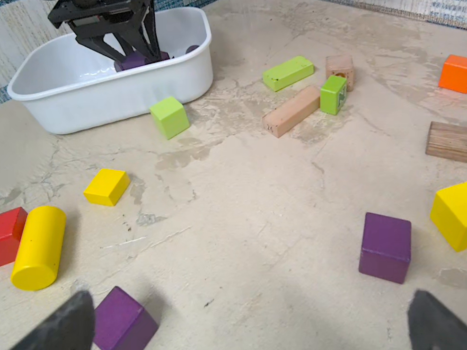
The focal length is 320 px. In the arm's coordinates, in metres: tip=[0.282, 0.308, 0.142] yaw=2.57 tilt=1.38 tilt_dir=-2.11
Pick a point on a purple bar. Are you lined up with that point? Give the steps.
Purple bar: pixel (385, 257)
Going straight down, the gripper lands: below the image
Error right in the image: about 0.071 m
Error up in the image: about 0.073 m
Image right, in the arm's axes = (cos(yaw), sin(yaw)) = (cos(2.57), sin(2.57)) = (-0.841, 0.541)
Image up, in the arm's axes = (-sin(yaw), cos(yaw)) = (-0.541, -0.841)
Move = error right * image right + error up * image up = 0.071 * (-0.841, 0.541) + 0.073 * (-0.541, -0.841) = (-0.099, -0.023) m
New position = tip + move = (0.282, 0.308) + (-0.099, -0.023) = (0.183, 0.285) m
Length of the move = sqrt((-0.099)^2 + (-0.023)^2) = 0.102 m
Lined up (within 0.02 m)? 0.102 >= 0.02, so no
